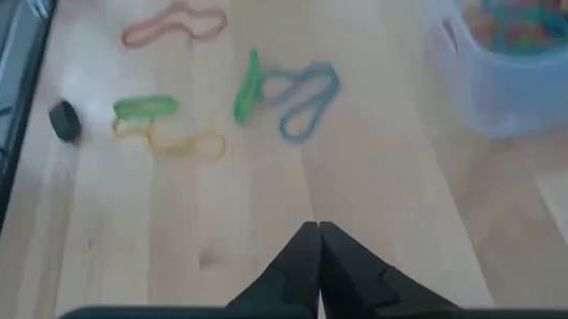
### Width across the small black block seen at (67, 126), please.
2.8 cm, roughly.

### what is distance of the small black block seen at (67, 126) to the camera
Roughly 36.4 cm from the viewpoint.

